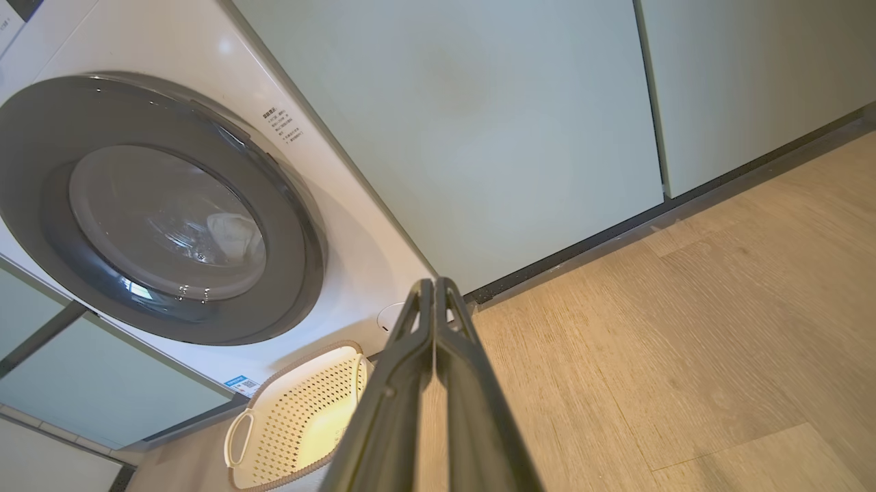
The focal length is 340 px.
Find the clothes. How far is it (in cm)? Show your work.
Position in the image: (233, 231)
Opposite edges: (221, 212), (250, 254)
Span in pixels = sqrt((250 - 221)^2 + (254 - 212)^2) = 51 px
True span ≈ 8.1 cm
Distance from the camera = focal length * true span / span in pixels = 340 * 8.1 / 51 = 54.0 cm
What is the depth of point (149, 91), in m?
0.39
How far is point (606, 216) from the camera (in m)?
0.60
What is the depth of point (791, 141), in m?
0.54
